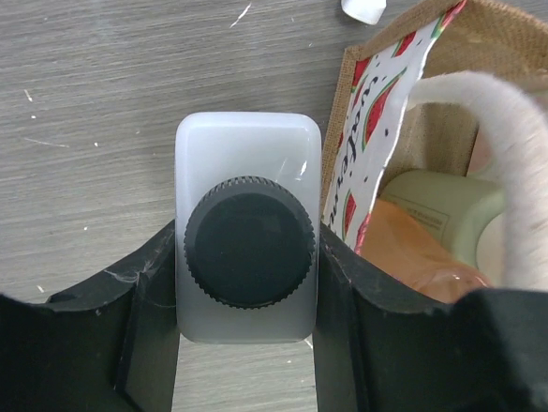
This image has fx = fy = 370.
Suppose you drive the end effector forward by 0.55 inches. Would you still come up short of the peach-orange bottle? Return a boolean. true
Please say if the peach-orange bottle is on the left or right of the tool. right
